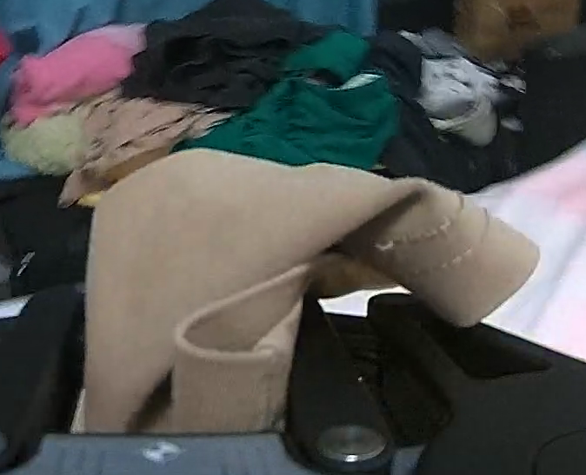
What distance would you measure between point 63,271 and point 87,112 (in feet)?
1.106

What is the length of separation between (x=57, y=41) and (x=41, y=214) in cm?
43.9

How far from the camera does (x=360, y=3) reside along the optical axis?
60.03 inches

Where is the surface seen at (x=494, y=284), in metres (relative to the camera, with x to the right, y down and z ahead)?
(0.029, 0.007, 0.089)

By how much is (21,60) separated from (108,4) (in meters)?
0.256

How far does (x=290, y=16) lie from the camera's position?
1371mm

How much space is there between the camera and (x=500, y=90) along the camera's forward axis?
1.229m

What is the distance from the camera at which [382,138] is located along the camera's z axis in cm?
99.1

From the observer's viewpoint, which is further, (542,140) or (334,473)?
(542,140)

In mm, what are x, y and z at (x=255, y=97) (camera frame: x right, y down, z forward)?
(-63, -239, 1089)

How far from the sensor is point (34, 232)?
0.914 meters

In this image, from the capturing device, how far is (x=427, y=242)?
0.288ft

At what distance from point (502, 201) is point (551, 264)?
85mm

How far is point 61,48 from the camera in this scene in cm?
112.6

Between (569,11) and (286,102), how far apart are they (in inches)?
34.59

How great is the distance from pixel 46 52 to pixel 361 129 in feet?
2.070

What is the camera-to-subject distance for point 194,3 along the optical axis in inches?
54.85

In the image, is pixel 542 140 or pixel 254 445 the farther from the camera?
pixel 542 140

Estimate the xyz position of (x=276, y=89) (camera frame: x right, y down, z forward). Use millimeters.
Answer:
(-25, -250, 1073)

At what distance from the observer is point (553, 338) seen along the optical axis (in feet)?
1.141
